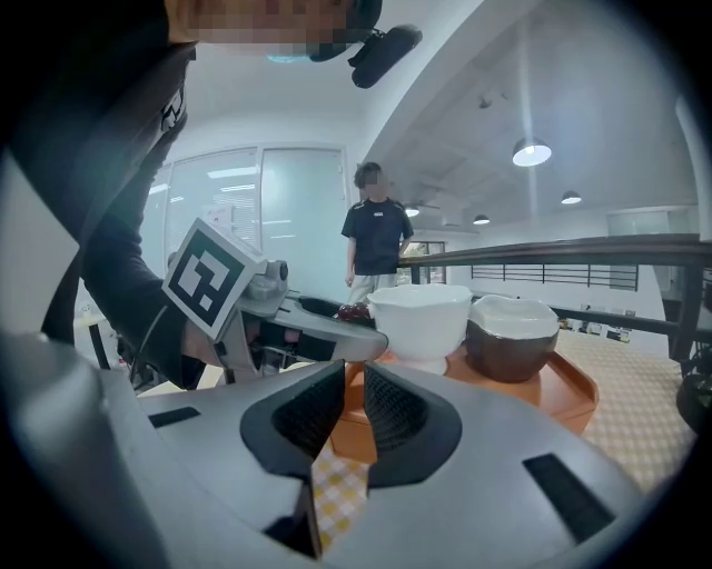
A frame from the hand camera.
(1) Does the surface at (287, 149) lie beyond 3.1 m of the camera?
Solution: Nope.
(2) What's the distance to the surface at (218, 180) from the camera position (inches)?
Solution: The surface at (218, 180) sits about 50.8 in away.
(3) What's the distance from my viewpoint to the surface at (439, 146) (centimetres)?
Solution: Estimated at 254.8 cm.
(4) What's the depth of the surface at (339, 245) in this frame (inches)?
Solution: Its depth is about 67.6 in.
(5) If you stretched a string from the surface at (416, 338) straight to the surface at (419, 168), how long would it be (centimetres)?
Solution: They're about 447.2 cm apart.
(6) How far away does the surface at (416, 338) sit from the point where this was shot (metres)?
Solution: Somewhere near 0.139 m.
